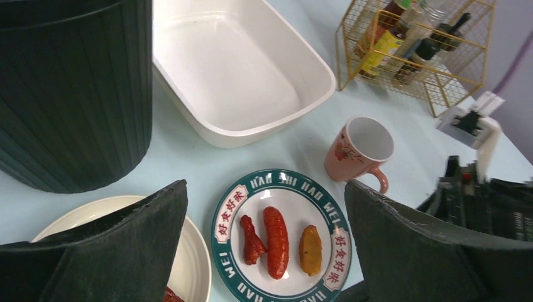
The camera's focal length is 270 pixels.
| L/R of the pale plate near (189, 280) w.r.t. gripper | Left |
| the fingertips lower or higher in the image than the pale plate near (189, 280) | Higher |
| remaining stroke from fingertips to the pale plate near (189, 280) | 0.8 cm |
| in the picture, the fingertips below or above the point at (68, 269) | Above |
